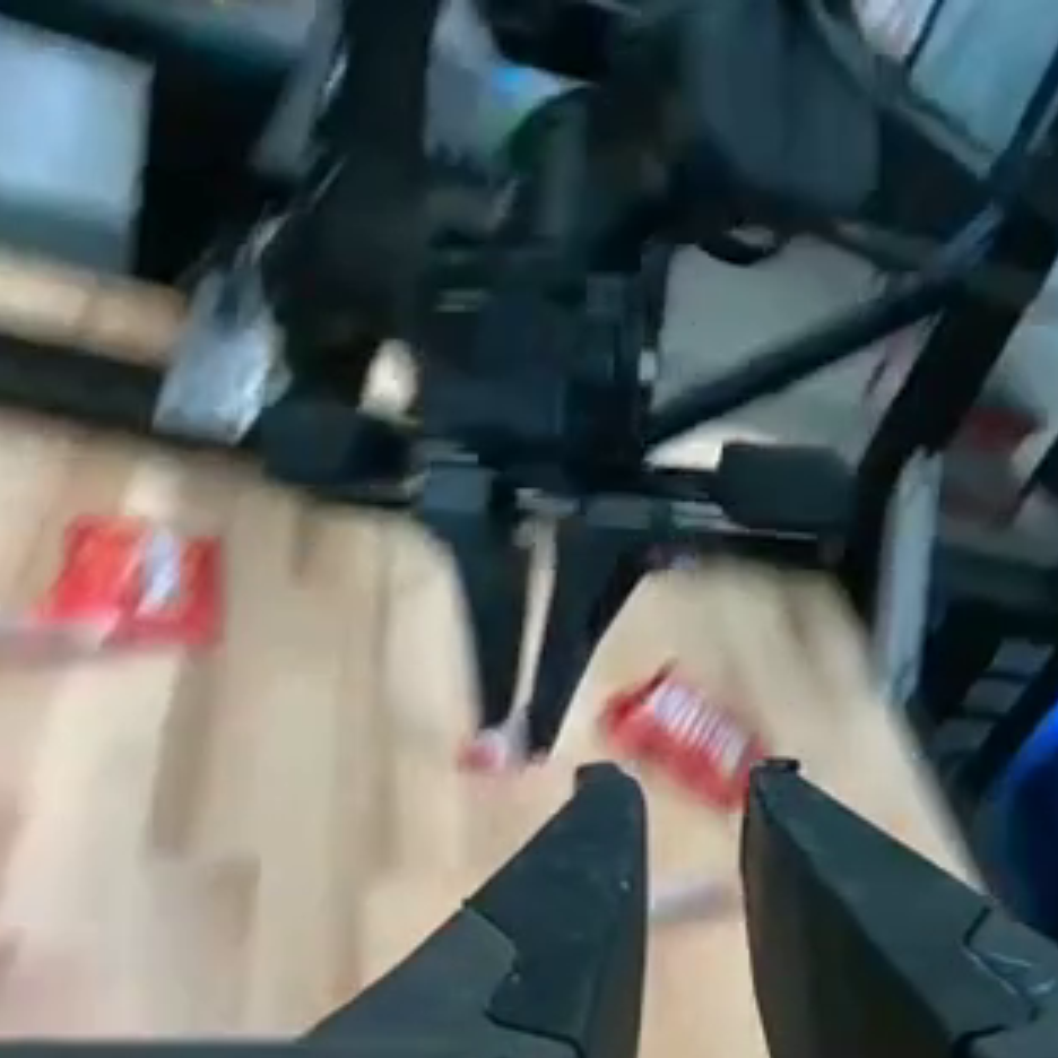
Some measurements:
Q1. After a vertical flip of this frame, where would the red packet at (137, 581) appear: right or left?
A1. left

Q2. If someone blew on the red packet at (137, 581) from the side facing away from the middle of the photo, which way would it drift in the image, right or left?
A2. right

